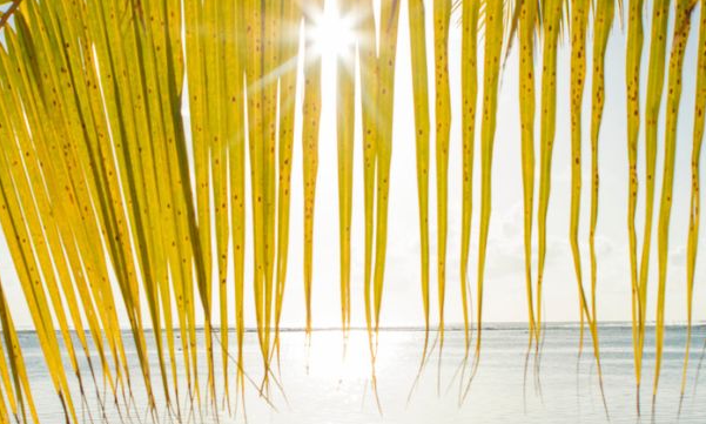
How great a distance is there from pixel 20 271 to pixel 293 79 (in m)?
0.41

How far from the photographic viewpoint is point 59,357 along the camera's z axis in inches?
43.1

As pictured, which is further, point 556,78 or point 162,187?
point 162,187

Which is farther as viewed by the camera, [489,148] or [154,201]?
[154,201]

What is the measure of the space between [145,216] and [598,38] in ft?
1.38

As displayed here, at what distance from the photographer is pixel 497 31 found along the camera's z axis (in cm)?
74

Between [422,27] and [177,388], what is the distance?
340mm

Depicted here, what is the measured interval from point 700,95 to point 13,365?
0.68 metres

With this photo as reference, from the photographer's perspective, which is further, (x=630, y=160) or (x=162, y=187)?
(x=162, y=187)

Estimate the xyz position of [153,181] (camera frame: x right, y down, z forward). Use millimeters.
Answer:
(-176, -27, 930)

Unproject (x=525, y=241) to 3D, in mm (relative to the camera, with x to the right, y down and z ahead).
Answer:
(120, 21, 739)

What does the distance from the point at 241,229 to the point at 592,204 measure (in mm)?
296

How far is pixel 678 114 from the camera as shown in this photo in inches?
27.6

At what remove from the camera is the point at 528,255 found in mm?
738

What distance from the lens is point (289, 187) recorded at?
832 mm

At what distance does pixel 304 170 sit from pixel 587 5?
0.25m

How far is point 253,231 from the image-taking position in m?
0.88

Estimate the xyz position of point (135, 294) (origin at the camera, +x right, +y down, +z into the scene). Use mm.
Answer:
(-190, 72, 917)

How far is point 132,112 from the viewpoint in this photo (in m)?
0.91

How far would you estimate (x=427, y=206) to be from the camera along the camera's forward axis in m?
0.80

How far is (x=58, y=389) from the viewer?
3.61ft
